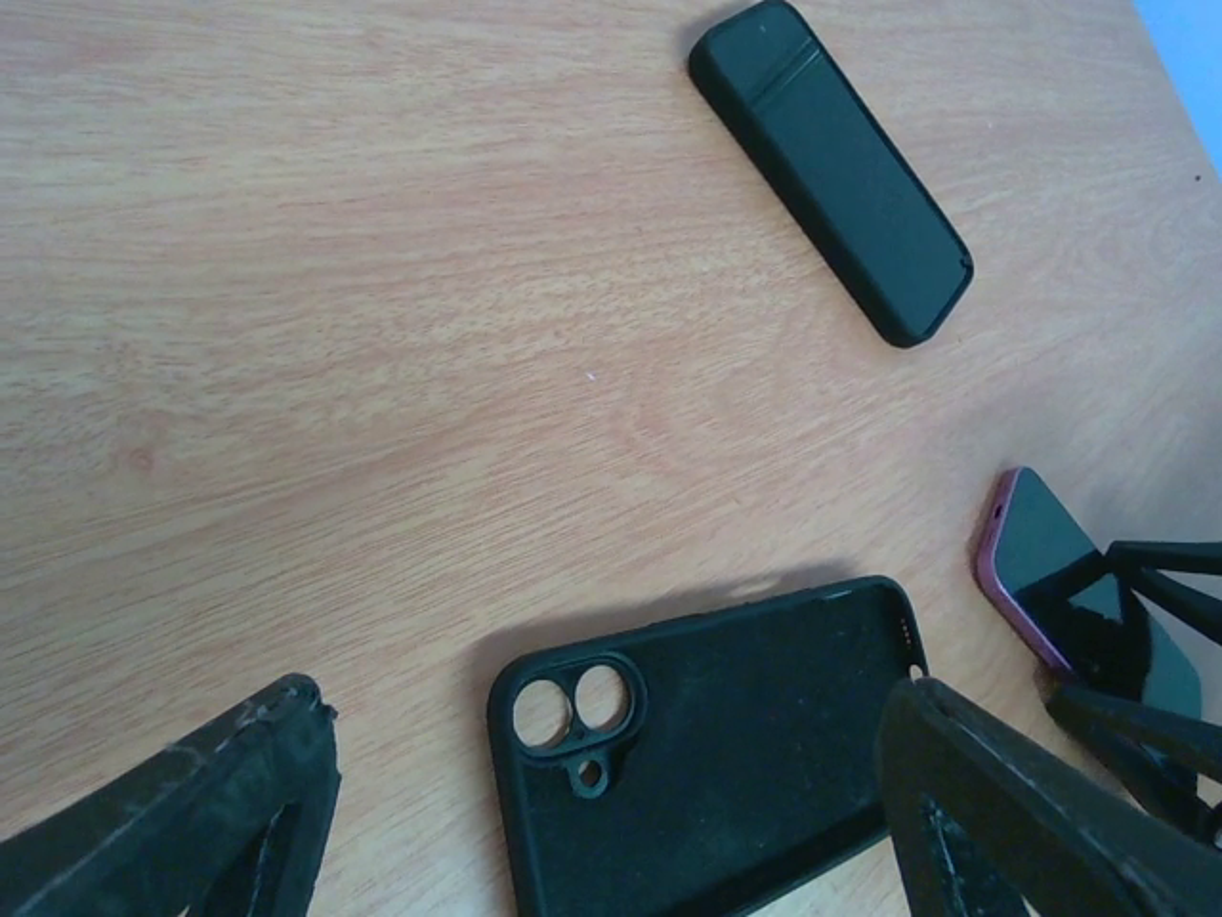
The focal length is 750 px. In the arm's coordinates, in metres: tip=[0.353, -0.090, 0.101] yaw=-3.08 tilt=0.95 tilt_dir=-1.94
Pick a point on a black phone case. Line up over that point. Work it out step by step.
Black phone case: at (736, 791)
Spot straight below the gripper: (397, 727)
Gap right in the image ~ 0.097 m
Gap up in the image ~ -0.014 m
Image right, in the arm's axes = (cos(yaw), sin(yaw)) = (cos(-3.08), sin(-3.08)) = (-0.998, -0.062)
Image up, in the arm's axes = (-sin(yaw), cos(yaw)) = (0.062, -0.998)
Move = gap right * image right + gap up * image up = 0.097 * (-0.998, -0.062) + (-0.014) * (0.062, -0.998) = (-0.098, 0.008) m
Target = tip + move = (0.353, -0.090) + (-0.098, 0.008) = (0.255, -0.082) m
Length of the move = sqrt((-0.098)**2 + 0.008**2) = 0.098 m
Lined up before moving (within 0.02 m)? 0.098 >= 0.02, so no
